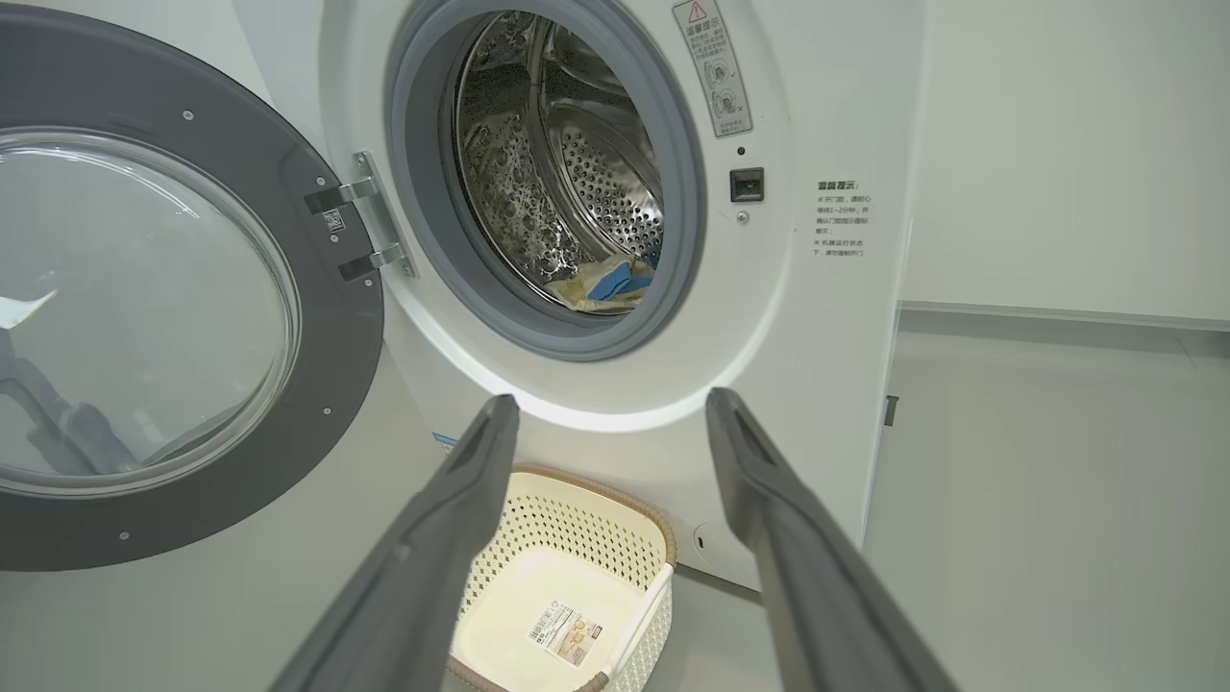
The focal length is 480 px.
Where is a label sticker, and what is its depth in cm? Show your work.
Pixel: (565, 632)
Endpoints: (539, 616), (591, 648)
Size in pixels = sqrt((591 - 539)**2 + (648 - 616)**2) = 61 px
True size ~ 7.3 cm
Distance = focal length * true size / size in pixels = 480 * 7.3 / 61 = 57.4 cm
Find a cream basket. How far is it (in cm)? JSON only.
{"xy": [578, 554], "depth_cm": 61.5}
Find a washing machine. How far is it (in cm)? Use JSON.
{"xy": [557, 193], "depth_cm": 73.1}
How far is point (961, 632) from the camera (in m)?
0.473
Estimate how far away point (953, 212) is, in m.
0.775
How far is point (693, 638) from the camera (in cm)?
51.8
